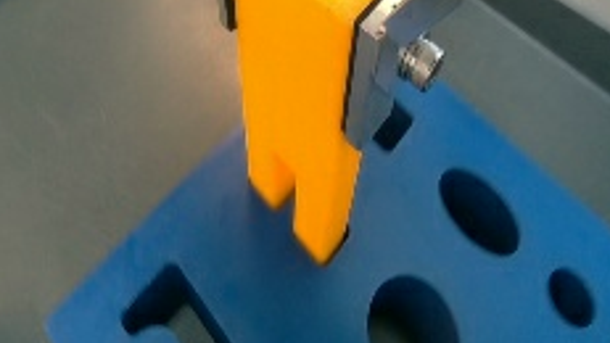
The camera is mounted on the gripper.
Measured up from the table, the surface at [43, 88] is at 0.000 meters.
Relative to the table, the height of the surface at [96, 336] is 0.049 meters.
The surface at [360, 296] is 0.049 meters above the table.
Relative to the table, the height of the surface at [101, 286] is 0.049 meters.
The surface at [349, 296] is 0.049 meters above the table.
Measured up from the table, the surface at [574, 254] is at 0.050 meters.
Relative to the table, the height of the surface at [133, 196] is 0.000 meters.
